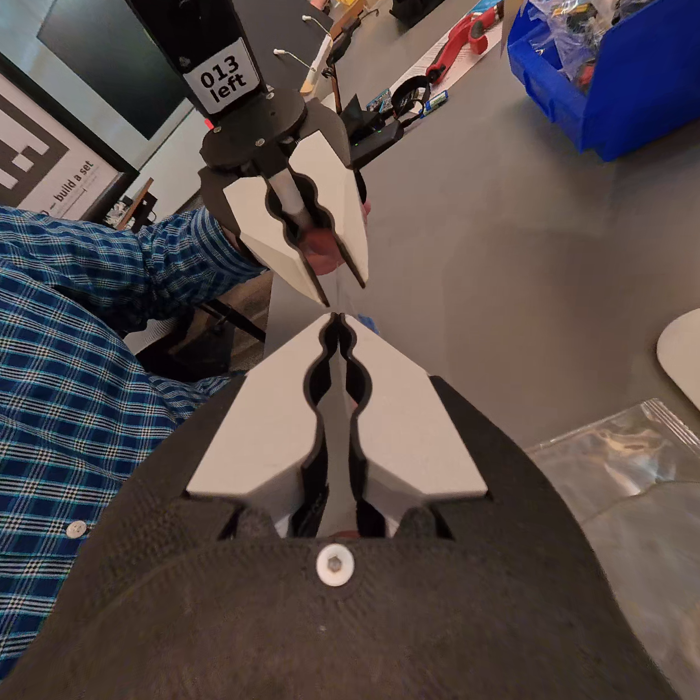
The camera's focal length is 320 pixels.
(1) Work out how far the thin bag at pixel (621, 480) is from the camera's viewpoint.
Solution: about 17.5 centimetres
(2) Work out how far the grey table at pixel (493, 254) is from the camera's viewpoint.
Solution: about 29.4 centimetres
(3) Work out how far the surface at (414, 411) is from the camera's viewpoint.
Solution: about 8.4 centimetres
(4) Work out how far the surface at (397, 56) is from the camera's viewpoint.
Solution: about 75.8 centimetres
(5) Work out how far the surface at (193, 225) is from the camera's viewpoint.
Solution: about 34.1 centimetres
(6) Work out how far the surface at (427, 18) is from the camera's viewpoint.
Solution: about 77.0 centimetres
